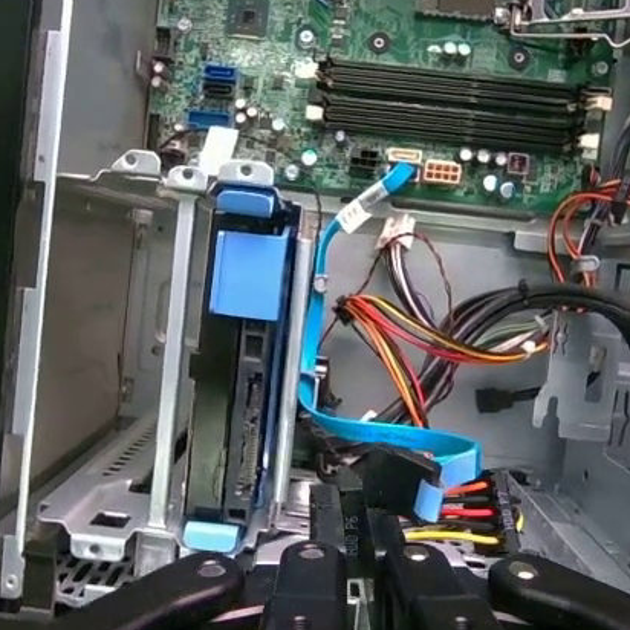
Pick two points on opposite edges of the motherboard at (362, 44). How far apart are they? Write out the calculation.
Physical span ≈ 24.5 cm
Edges: (156, 30), (613, 62)
Span in the image = √((613 − 156)² + (62 − 30)²) = 458 px
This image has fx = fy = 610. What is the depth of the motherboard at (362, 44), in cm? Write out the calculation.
Depth = focal length × physical span ÷ span in the image = 610 × 24.5 ÷ 458 = 32.6 cm
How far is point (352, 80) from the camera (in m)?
0.320
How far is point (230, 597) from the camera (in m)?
0.099
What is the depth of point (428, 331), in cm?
27.6
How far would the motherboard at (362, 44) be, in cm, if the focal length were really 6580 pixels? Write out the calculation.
Depth = focal length × physical span ÷ span in the image = 6580 × 24.5 ÷ 458 = 352.0 cm
